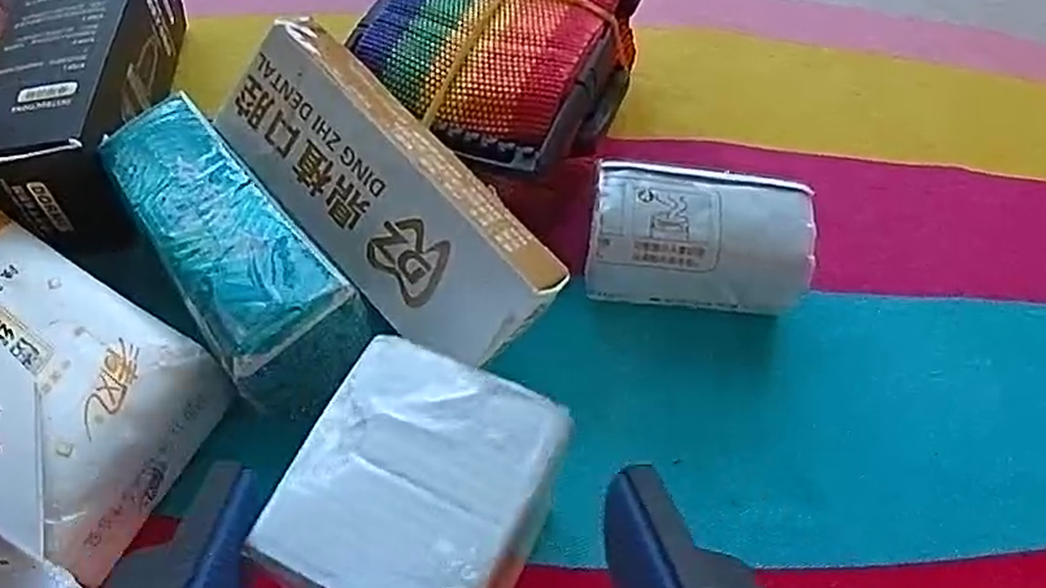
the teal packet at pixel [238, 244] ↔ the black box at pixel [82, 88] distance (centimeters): 5.9
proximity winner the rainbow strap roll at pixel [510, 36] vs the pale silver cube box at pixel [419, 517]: pale silver cube box
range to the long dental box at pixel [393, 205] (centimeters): 15.1
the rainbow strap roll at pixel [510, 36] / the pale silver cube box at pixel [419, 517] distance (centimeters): 10.7
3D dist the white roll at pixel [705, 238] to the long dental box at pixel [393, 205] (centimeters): 6.1
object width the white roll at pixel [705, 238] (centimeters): 2.8
